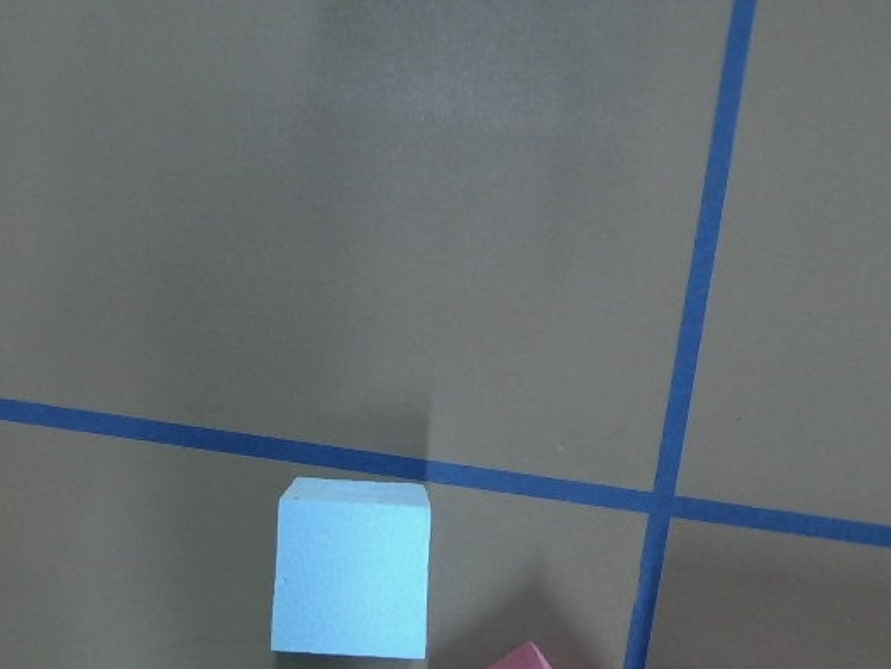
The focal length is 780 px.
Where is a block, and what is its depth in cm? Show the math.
Position in the image: (351, 580)
Opposite edges: (277, 563), (427, 572)
Apparent size = √((427 - 277)² + (572 - 563)²) = 150 px
Real size ≈ 5.0 cm
Distance = focal length · real size / apparent size = 780 · 5.0 / 150 = 26.0 cm
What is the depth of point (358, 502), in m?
0.264
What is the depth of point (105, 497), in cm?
36.3
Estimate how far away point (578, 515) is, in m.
0.358
